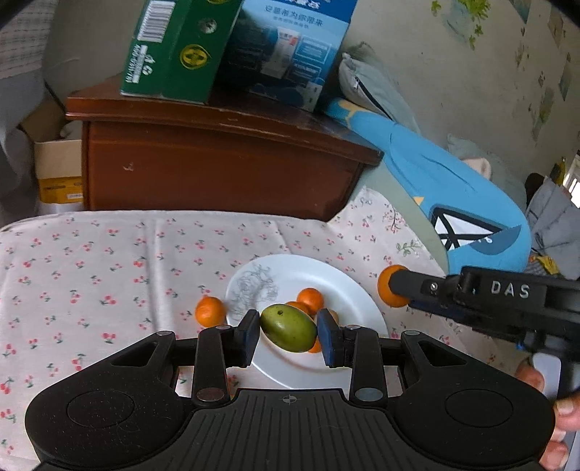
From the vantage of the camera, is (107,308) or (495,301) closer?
(495,301)

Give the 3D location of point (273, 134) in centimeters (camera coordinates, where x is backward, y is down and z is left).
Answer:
(-33.6, -15.3, 2.3)

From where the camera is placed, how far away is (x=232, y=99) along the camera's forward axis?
36.9cm

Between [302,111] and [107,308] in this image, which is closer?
[107,308]

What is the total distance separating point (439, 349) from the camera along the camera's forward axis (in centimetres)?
7.9

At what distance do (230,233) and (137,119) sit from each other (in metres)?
0.204

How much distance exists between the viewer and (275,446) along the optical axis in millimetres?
44

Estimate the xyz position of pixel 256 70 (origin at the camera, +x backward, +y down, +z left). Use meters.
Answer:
(-0.478, -0.380, 0.072)

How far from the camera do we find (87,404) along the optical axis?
0.045 meters

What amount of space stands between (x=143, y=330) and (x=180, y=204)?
0.207m

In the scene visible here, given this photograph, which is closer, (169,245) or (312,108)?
(169,245)

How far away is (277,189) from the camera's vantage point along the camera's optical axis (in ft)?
1.385

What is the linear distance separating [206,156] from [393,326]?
0.349 meters

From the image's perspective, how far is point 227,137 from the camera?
328 millimetres

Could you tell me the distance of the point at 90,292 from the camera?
226 mm

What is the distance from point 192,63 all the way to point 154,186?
17.5 centimetres

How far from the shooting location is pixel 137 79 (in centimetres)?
22.7
